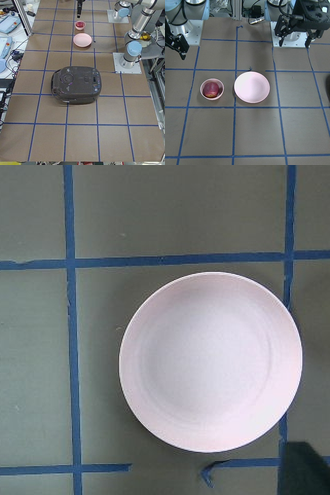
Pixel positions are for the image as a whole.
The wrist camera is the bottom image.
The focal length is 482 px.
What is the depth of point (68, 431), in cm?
54.9
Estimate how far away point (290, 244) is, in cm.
52.0
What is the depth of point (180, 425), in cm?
53.6
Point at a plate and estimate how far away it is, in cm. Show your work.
Location: (210, 363)
Opposite edges: (119, 363), (302, 363)
Apparent size = 302 - 119 = 183 px
True size ≈ 19.5 cm
Depth = focal length * true size / apparent size = 482 * 19.5 / 183 = 51.4 cm
